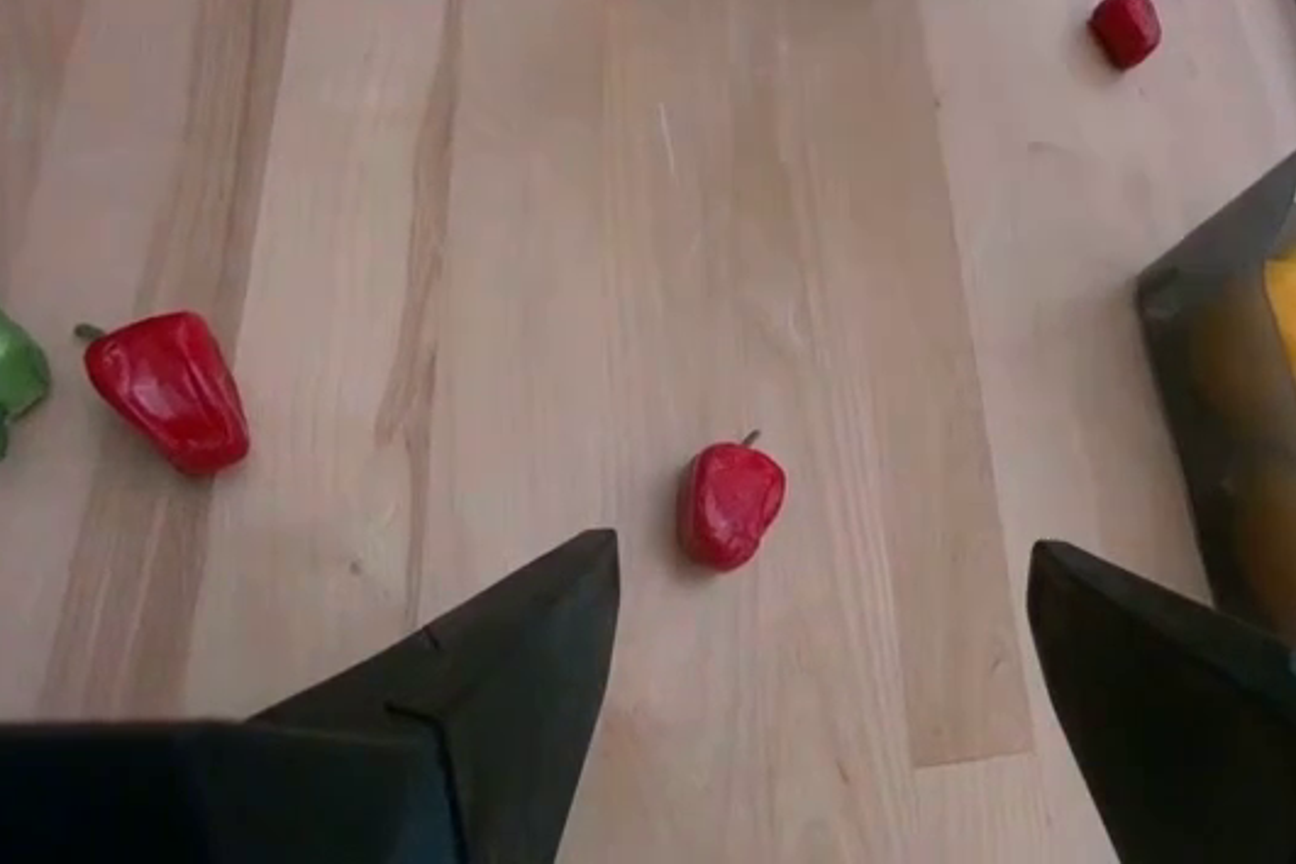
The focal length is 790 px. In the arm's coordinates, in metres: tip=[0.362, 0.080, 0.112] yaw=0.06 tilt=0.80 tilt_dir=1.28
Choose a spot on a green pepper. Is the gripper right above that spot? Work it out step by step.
Green pepper: at (8, 355)
Spot straight below the gripper: (647, 654)
Offset right in the image: about -0.148 m
Offset up in the image: about 0.053 m
Image right, in the arm's axes = (cos(yaw), sin(yaw)) = (cos(0.06), sin(0.06)) = (0.998, 0.060)
Image up, in the arm's axes = (-sin(yaw), cos(yaw)) = (-0.060, 0.998)
Move = offset right * image right + offset up * image up = -0.148 * (0.998, 0.060) + 0.053 * (-0.060, 0.998) = (-0.151, 0.044) m
New position = tip + move = (0.362, 0.080) + (-0.151, 0.044) = (0.211, 0.124) m
Length of the move = sqrt((-0.151)^2 + 0.044^2) = 0.157 m
Lined up (within 0.02 m)? 0.157 >= 0.02, so no
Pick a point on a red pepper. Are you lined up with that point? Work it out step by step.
Red pepper: at (159, 374)
Spot straight below the gripper: (647, 654)
Offset right in the image: about -0.119 m
Offset up in the image: about 0.052 m
Image right, in the arm's axes = (cos(yaw), sin(yaw)) = (cos(0.06), sin(0.06)) = (0.998, 0.060)
Image up, in the arm's axes = (-sin(yaw), cos(yaw)) = (-0.060, 0.998)
Move = offset right * image right + offset up * image up = -0.119 * (0.998, 0.060) + 0.052 * (-0.060, 0.998) = (-0.122, 0.045) m
New position = tip + move = (0.362, 0.080) + (-0.122, 0.045) = (0.240, 0.125) m
Length of the move = sqrt((-0.122)^2 + 0.045^2) = 0.130 m
Lined up (within 0.02 m)? 0.130 >= 0.02, so no
